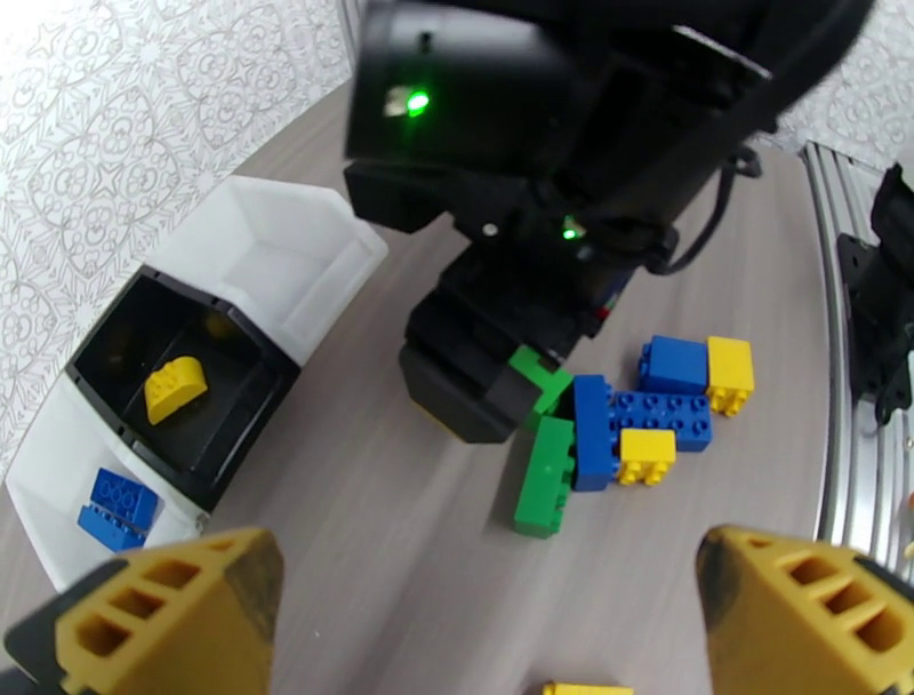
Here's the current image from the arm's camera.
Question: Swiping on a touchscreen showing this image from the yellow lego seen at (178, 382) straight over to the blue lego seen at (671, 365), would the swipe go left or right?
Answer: right

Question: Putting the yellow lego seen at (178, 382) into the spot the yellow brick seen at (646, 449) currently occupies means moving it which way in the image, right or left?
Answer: right

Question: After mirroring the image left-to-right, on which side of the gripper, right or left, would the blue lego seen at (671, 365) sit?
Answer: left

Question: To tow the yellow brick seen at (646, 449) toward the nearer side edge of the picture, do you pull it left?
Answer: no

